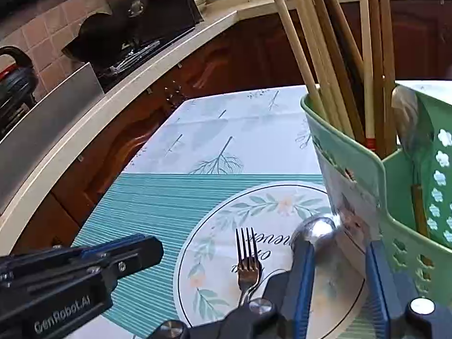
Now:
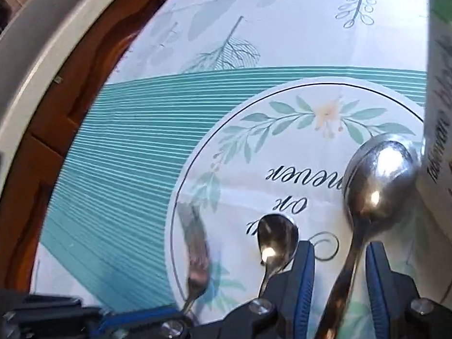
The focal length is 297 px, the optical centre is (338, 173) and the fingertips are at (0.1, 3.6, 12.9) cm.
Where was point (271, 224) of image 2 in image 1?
[248, 265]
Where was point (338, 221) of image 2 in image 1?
[289, 262]
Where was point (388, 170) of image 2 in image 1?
[319, 232]
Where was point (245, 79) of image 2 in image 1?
[233, 181]
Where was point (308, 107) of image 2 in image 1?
[273, 200]
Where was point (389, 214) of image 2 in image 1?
[319, 256]
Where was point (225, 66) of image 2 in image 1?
[220, 172]
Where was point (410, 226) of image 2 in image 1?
[332, 263]
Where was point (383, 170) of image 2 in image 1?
[315, 233]
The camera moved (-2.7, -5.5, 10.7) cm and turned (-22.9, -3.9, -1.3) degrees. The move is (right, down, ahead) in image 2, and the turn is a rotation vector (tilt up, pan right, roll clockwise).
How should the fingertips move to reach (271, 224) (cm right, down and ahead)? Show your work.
Match in image 1: (248, 265)
Lens distortion: too large to triangulate
Depth by eye ≈ 16.2 cm
Right of the camera ≈ -3.8 cm
Down from the camera ≈ 2.9 cm
Offset = (right, down, depth) - fingertips = (-3.8, 2.9, 16.2) - (0.1, 3.6, 12.9) = (-3.9, -0.7, 3.3) cm
Between the fingers? no
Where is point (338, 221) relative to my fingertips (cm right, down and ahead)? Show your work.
Match in image 1: (289, 262)
Lens distortion: small
Without the rotation = (289, 262) rotated by (22.9, 3.9, 1.3) degrees = (311, 140)
Parallax in y = 140 - 221 = -81 px
Pixels from centre = 140 - 173 = -33 px
Depth = (focal length × move down - pixels from centre × move ahead) / parallax = (297 × (-5.5) - (-33) × 10.7) / (-81) = (-1633.5 - (-353.1)) / (-81) = -1280.4 / (-81) = 15.8 cm
Right of the camera = (x - centre x) × depth / focal length = (338 - 338) × 15.8 / 297 = 0.0 cm
Down from the camera = (y - centre y) × depth / focal length = (221 - 173) × 15.8 / 297 = 2.6 cm
Offset = (right, down, depth) - fingertips = (0.0, 2.6, 15.8) - (0.1, 3.6, 12.9) = (-0.1, -1.0, 2.9) cm
Between the fingers? no
